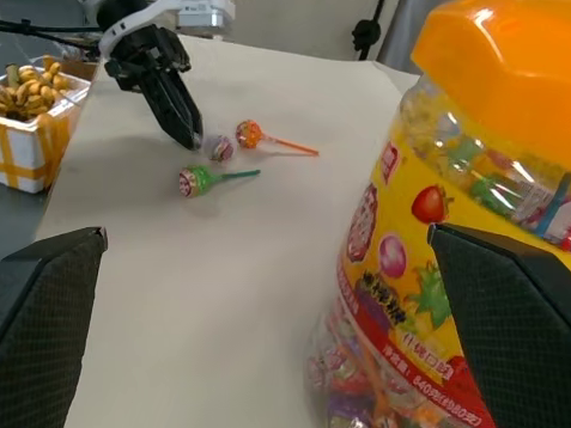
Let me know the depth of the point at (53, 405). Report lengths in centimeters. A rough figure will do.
I'd say 7 centimeters.
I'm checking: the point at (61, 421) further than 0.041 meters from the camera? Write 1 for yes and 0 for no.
1
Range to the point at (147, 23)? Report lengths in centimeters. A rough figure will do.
Estimated at 37 centimeters.
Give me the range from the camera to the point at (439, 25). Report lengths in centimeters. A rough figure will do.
It's 16 centimeters away.
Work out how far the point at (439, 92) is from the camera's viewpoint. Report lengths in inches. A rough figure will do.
Approximately 6 inches.
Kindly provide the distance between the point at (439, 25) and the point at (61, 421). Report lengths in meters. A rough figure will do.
roughly 0.15 meters
